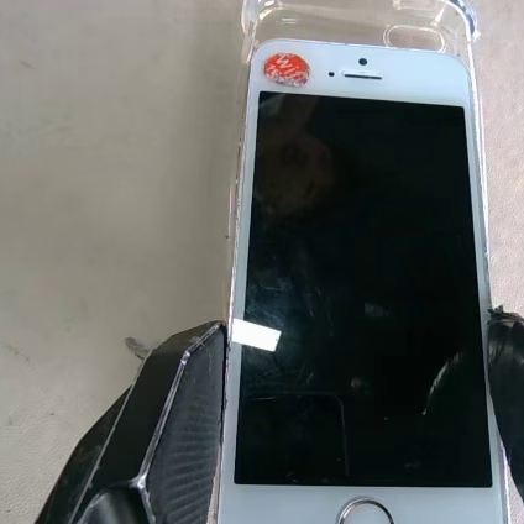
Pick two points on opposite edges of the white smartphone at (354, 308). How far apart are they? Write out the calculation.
Physical size ≈ 5.3 cm
Edges: (231, 308), (487, 308)
Apparent size = 487 - 231 = 256 px
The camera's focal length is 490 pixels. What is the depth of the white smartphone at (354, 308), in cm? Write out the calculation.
Distance = focal length · physical size / apparent size = 490 · 5.3 / 256 = 10.1 cm
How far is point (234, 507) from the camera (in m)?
0.090
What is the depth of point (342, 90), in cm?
11.5
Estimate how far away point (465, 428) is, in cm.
9.5
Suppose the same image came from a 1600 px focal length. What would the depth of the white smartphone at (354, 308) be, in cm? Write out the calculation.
Distance = focal length · physical size / apparent size = 1600 · 5.3 / 256 = 33.1 cm
